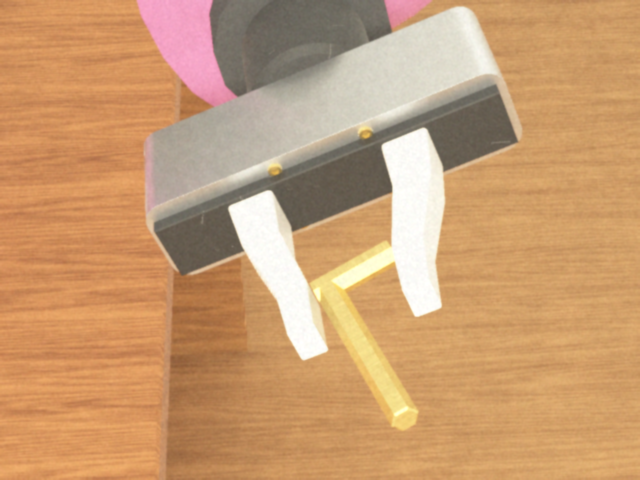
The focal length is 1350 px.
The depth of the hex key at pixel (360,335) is 16 inches.
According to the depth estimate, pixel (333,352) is 64 inches from the camera.
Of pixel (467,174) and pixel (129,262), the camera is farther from pixel (467,174).
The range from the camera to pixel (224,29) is 21 inches.
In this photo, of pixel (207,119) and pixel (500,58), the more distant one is pixel (500,58).
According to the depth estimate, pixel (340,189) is 19 inches from the camera.
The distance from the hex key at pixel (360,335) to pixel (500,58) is 65 inches.
